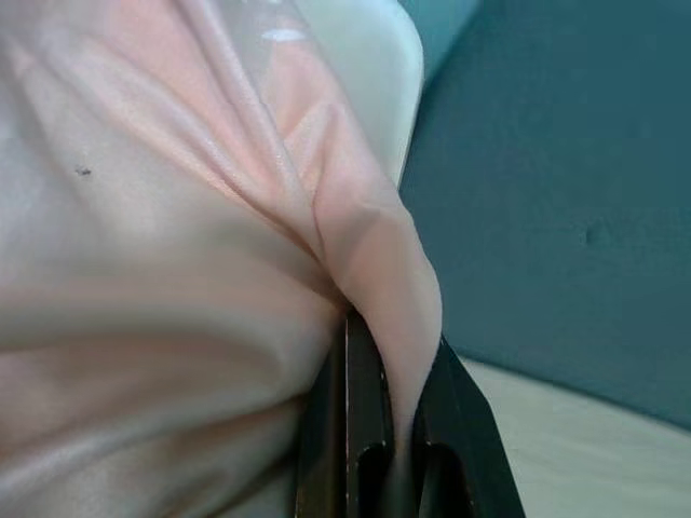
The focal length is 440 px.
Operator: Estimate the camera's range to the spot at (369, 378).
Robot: Approx. 7.1 centimeters
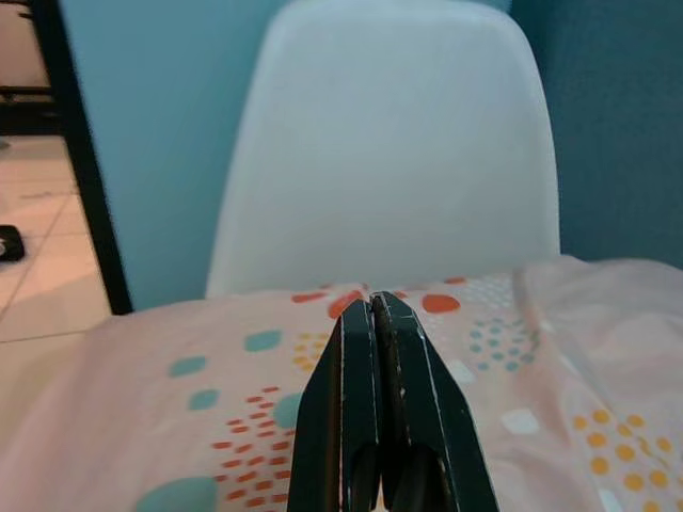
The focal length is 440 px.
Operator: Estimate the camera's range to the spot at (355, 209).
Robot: Approx. 43.6 centimeters
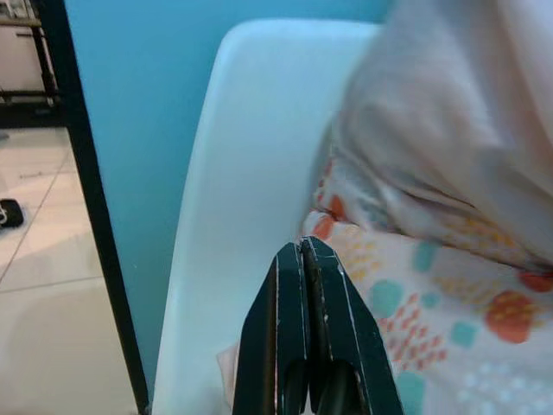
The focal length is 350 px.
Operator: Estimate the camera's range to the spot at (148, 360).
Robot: Approx. 65.2 centimeters
